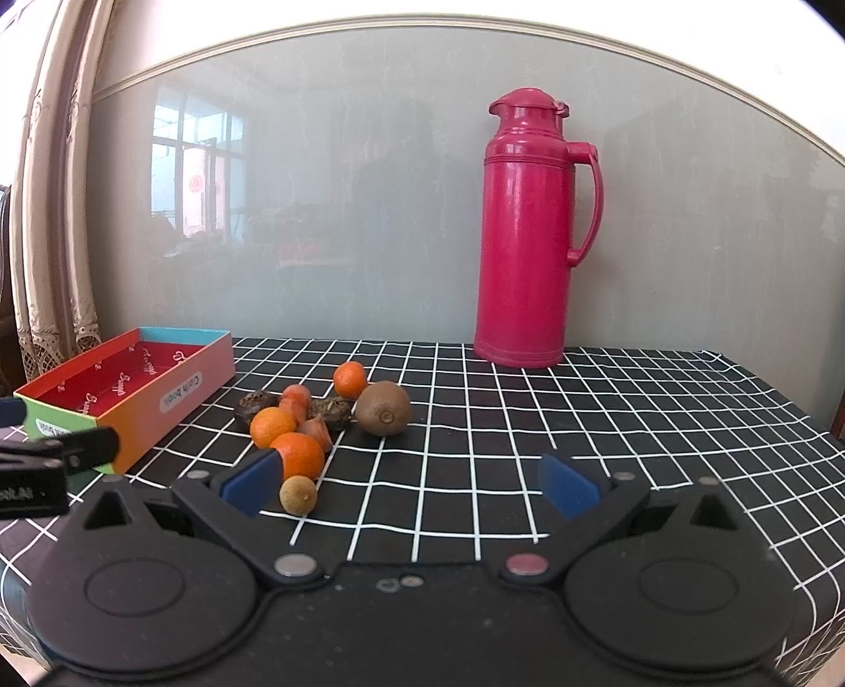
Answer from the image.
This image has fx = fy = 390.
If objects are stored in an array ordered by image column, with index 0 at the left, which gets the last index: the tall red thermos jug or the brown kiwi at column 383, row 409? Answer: the tall red thermos jug
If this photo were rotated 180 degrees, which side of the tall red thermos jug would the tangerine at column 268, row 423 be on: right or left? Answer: right
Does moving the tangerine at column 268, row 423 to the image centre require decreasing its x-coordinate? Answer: no
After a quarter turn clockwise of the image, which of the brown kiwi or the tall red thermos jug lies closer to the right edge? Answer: the tall red thermos jug
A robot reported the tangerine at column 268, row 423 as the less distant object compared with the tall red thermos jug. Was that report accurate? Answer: yes
